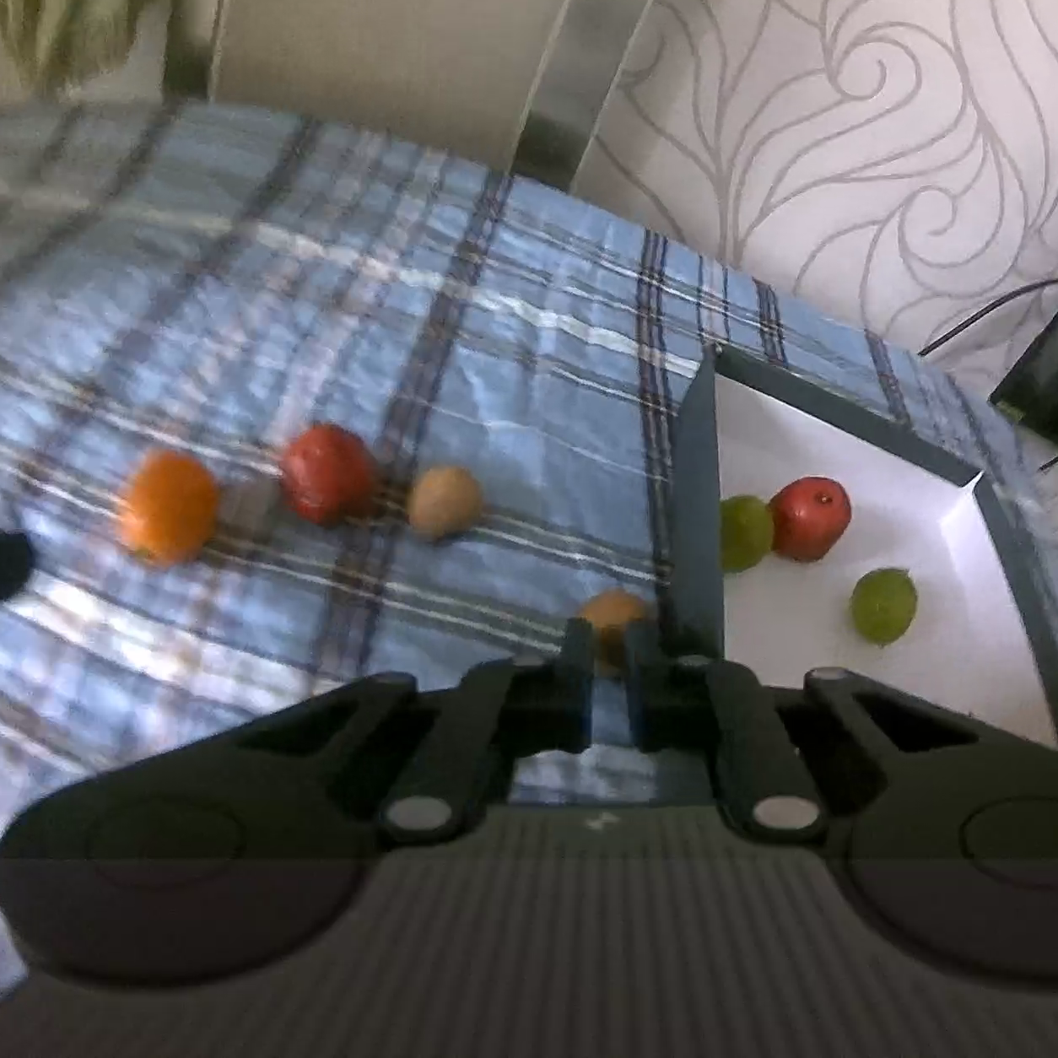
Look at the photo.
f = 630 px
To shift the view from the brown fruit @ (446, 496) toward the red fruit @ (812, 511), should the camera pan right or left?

right

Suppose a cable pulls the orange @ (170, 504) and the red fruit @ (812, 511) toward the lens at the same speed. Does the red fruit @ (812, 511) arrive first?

no

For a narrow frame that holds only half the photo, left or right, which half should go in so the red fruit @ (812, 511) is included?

right

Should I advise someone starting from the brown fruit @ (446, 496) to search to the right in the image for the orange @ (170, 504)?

no

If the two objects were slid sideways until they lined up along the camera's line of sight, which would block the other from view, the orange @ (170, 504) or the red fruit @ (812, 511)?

the orange

